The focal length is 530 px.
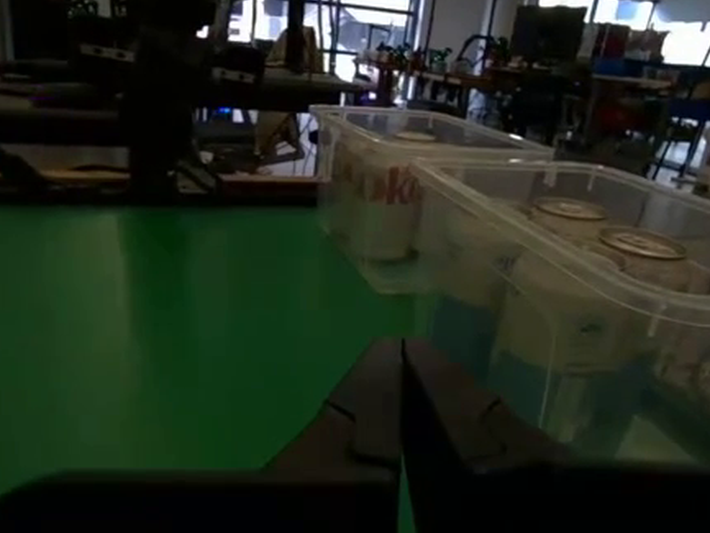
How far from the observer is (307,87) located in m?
1.040

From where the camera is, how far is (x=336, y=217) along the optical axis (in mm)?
628

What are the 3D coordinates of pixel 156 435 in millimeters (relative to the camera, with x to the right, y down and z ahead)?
(-118, 100, 312)

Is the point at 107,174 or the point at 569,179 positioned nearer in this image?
the point at 569,179

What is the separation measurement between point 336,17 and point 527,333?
5.077 metres

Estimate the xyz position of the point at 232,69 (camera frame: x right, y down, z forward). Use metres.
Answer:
(-0.129, -0.207, 0.556)

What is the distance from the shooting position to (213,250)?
1.914ft

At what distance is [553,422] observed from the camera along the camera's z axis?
0.274 metres

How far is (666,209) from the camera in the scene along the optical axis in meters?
0.387

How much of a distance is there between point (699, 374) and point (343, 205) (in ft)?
1.393

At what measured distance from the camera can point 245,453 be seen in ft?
1.011

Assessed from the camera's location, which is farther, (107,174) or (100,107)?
(100,107)

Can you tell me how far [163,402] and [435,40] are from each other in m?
5.436

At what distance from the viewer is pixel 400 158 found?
0.457 m

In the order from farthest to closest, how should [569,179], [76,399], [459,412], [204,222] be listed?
[204,222]
[569,179]
[76,399]
[459,412]

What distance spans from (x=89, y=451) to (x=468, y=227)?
26.6cm

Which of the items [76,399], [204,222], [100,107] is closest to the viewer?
[76,399]

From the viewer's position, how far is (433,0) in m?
5.046

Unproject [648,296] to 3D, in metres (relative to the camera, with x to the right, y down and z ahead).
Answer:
(0.112, 0.011, 0.208)

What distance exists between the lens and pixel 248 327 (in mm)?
439

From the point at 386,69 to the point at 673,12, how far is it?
2.519m

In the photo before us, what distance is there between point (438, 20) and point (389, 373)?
18.464ft

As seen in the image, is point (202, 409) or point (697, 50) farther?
point (697, 50)
